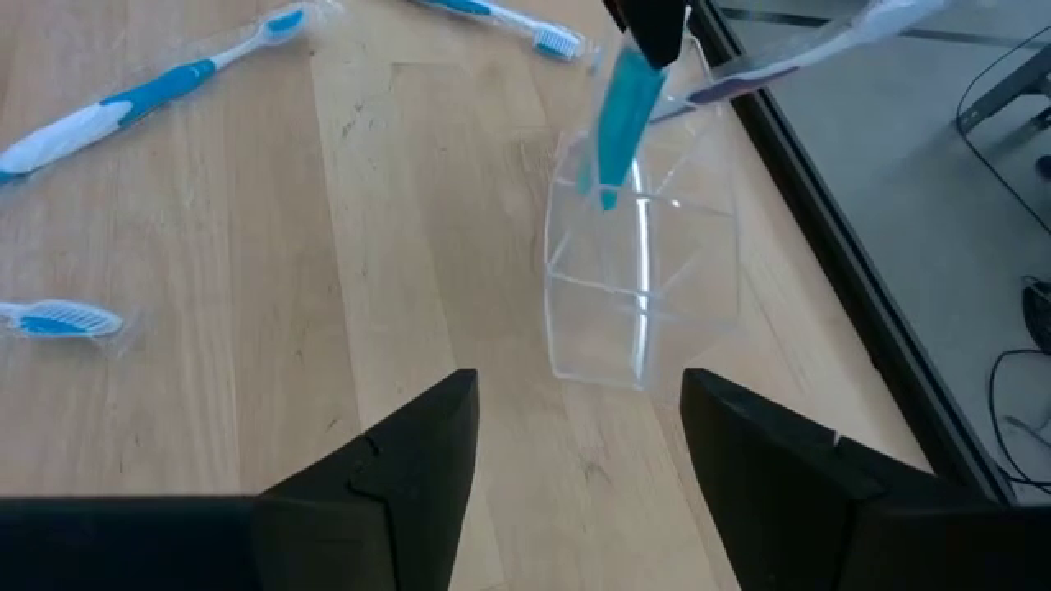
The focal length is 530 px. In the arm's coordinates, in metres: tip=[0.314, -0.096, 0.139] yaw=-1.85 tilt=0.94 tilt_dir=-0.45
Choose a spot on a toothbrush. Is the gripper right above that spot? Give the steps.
Toothbrush: at (100, 120)
Spot straight below the gripper: (475, 512)
Error right in the picture ≈ -0.196 m
Error up in the picture ≈ 0.163 m
Picture right, in the arm's axes = (cos(yaw), sin(yaw)) = (cos(-1.85), sin(-1.85)) = (-0.276, -0.961)
Picture up, in the arm's axes = (-sin(yaw), cos(yaw)) = (0.961, -0.276)
Move = error right × picture right + error up × picture up = -0.196 × (-0.276, -0.961) + 0.163 × (0.961, -0.276) = (0.211, 0.143) m
New position = tip + move = (0.314, -0.096) + (0.211, 0.143) = (0.525, 0.047) m
Length of the move = √(0.211² + 0.143²) = 0.255 m
Lined up (within 0.02 m)? 0.255 ≥ 0.02, so no
